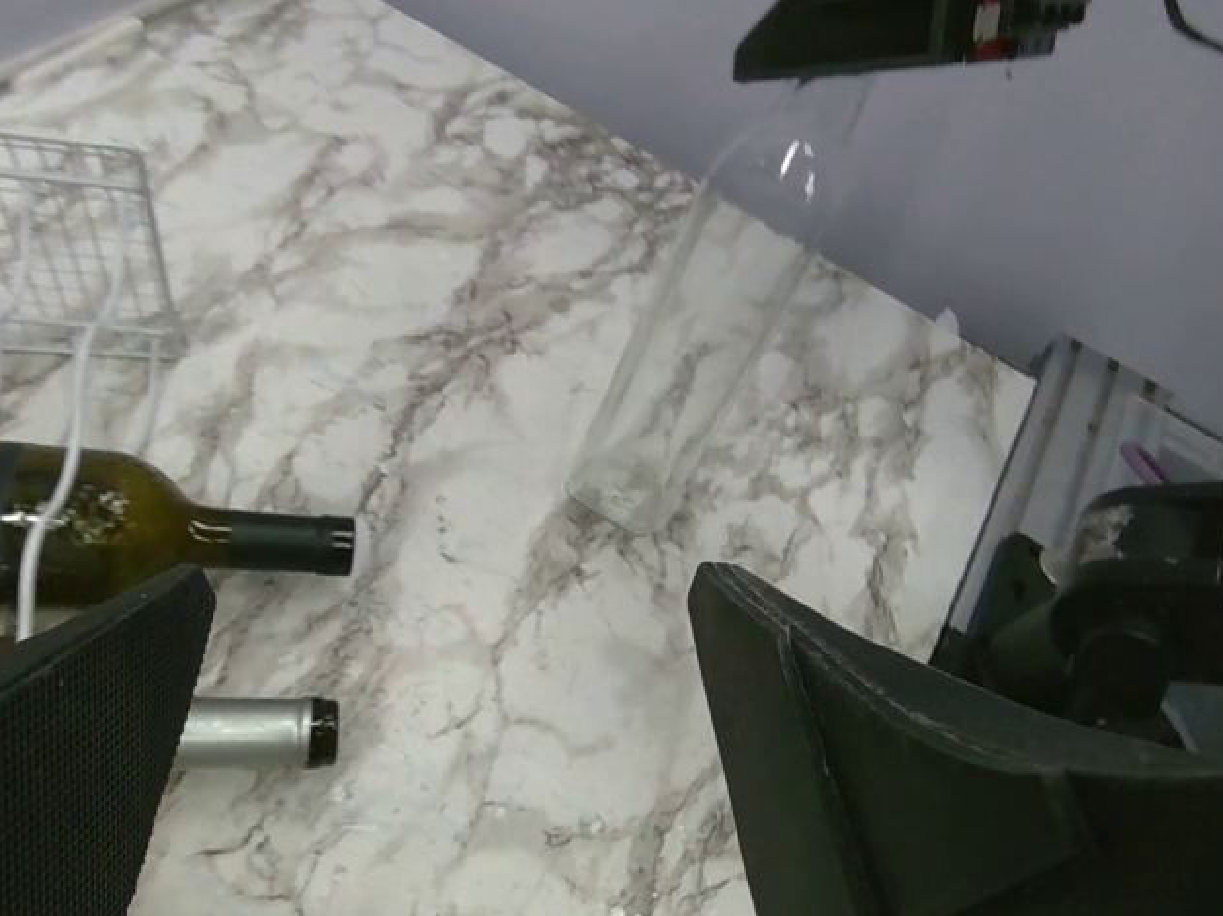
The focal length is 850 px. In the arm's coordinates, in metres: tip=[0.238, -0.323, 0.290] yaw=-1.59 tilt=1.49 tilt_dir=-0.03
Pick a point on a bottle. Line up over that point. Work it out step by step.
Bottle: at (127, 530)
Where the gripper would land: (363, 878)
Gap right in the picture: about -0.112 m
Gap up in the picture: about 0.119 m
Picture right, in the arm's axes = (cos(yaw), sin(yaw)) = (cos(-1.59), sin(-1.59)) = (-0.019, -1.000)
Picture up, in the arm's axes = (-sin(yaw), cos(yaw)) = (1.000, -0.019)
Move = gap right * picture right + gap up * picture up = -0.112 * (-0.019, -1.000) + 0.119 * (1.000, -0.019) = (0.121, 0.110) m
Goal = tip + move = (0.238, -0.323) + (0.121, 0.110) = (0.359, -0.213) m
Distance to move = sqrt(0.121^2 + 0.110^2) = 0.164 m
Already lined up (within 0.02 m)? 0.164 >= 0.02, so no
